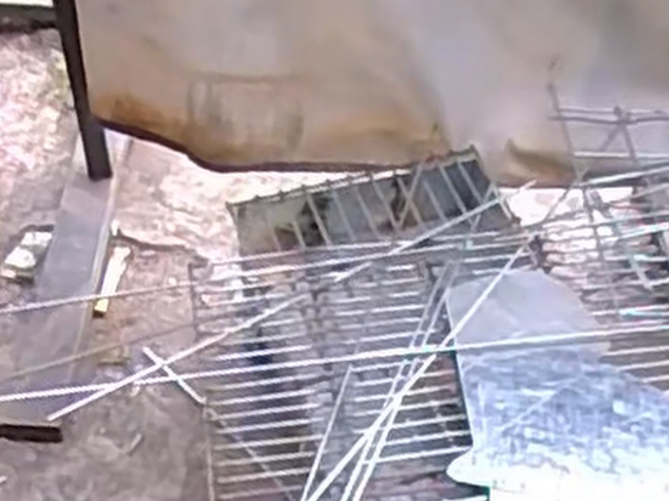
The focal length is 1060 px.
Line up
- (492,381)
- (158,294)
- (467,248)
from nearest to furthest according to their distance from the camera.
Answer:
(492,381) → (467,248) → (158,294)

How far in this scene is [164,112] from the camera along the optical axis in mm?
907

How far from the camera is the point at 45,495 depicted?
0.893 metres

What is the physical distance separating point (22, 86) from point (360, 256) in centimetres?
54.8

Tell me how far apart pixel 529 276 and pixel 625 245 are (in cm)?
8.6

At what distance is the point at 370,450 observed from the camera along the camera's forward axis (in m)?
0.729

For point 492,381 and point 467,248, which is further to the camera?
point 467,248

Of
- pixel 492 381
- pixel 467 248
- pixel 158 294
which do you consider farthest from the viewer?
pixel 158 294

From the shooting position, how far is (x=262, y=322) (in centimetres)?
80.1

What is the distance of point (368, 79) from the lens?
89.0 cm

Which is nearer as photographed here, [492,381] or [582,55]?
[492,381]

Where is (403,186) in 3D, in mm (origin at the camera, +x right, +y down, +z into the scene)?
(59, -55, 913)

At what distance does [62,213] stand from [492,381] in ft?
1.626

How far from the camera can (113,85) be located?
90.4 centimetres

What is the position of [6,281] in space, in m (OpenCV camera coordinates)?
(-0.317, 0.030, 1.030)

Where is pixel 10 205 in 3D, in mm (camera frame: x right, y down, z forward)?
(-329, -46, 1083)

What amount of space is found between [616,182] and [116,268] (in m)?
0.488

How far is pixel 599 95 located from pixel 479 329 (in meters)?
0.267

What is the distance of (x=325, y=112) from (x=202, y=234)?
0.766 ft

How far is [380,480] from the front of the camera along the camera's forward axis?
0.722 metres

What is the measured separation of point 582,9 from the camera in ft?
2.879

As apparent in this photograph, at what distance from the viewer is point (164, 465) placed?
0.917 meters

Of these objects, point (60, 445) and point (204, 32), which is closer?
point (204, 32)
